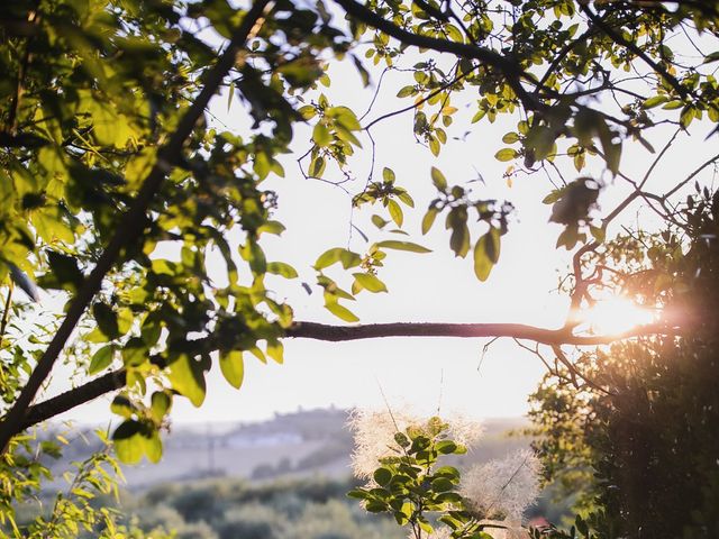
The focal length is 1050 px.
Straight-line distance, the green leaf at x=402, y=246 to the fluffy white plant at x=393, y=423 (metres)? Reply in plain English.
Straight-line distance, the green leaf at x=402, y=246 to the fluffy white plant at x=393, y=423: 0.66 meters.
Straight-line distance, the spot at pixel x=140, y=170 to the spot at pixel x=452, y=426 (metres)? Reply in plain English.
Straight-line distance, the spot at pixel x=140, y=170 to the spot at pixel x=452, y=426: 0.87 meters.
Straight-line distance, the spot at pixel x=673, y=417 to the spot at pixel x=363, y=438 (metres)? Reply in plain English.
Straight-line distance, the spot at pixel x=673, y=417 to the spot at pixel x=363, y=438: 0.49 meters.
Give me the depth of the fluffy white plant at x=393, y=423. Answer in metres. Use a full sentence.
From the look of it, the fluffy white plant at x=393, y=423 is 1.63 meters from the camera.
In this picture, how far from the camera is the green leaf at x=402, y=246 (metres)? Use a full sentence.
In camera coordinates, the green leaf at x=402, y=246 has a depth of 1.02 meters.
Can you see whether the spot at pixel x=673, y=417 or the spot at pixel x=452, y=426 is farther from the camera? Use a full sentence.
Checking the spot at pixel x=673, y=417 against the spot at pixel x=452, y=426, the farther from the camera turns out to be the spot at pixel x=452, y=426.
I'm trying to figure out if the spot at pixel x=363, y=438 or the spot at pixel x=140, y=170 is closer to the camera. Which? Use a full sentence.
Of the spot at pixel x=140, y=170 and the spot at pixel x=363, y=438, the one nearer the lens is the spot at pixel x=140, y=170.
